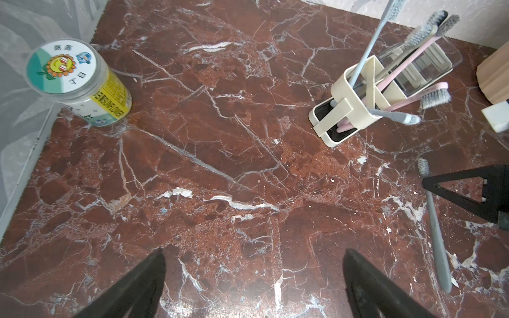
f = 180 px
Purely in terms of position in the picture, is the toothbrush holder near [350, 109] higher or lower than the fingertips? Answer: Higher
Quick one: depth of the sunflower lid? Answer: 22.6 centimetres
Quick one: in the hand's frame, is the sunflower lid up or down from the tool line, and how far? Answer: 8.7 centimetres up
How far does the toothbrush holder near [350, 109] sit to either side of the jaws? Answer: 14.1 centimetres right
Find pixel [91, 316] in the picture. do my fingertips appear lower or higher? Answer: Higher
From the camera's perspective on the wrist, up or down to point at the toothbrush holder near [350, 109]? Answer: Up
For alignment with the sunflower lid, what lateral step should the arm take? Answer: 24.2 centimetres left
